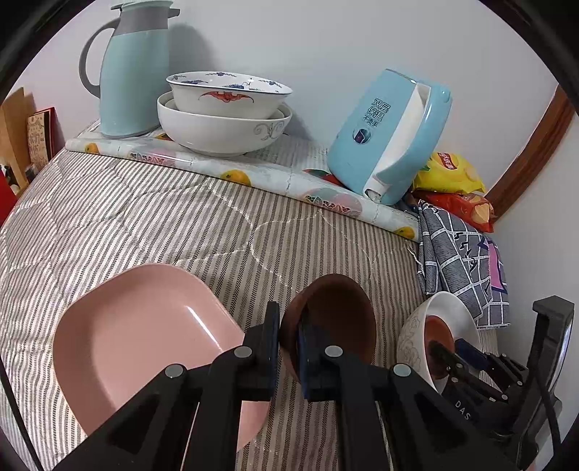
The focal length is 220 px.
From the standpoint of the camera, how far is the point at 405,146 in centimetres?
20.9

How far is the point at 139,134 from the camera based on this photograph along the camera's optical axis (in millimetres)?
267

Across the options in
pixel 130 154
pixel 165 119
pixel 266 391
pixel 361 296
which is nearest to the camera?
pixel 266 391

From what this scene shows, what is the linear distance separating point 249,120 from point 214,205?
104mm

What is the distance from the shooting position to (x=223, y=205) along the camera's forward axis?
0.799ft

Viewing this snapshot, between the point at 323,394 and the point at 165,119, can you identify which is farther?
the point at 165,119

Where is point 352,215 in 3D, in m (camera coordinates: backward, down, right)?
(-0.281, -0.048, 0.087)

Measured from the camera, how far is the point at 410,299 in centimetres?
24.9

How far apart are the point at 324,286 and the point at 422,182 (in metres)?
0.333

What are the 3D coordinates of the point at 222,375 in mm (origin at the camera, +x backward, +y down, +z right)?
(-62, 40, -21)

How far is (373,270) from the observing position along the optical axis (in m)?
0.258

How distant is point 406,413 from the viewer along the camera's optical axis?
0.043m

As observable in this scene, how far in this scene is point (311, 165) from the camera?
0.340 meters

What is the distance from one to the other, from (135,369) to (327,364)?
0.142 metres

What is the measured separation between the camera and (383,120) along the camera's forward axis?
9.18 inches

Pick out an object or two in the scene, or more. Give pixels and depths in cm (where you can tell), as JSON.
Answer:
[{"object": "white bowl", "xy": [445, 308], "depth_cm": 20.1}, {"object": "light blue jug", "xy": [130, 69]}, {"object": "dark brown bowl", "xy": [337, 312], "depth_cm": 13.1}, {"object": "blue kettle", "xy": [391, 138], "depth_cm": 23.7}, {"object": "pink plate", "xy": [138, 341], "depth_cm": 12.9}]

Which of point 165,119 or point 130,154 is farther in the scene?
point 130,154

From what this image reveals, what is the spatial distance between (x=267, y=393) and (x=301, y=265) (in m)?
0.172
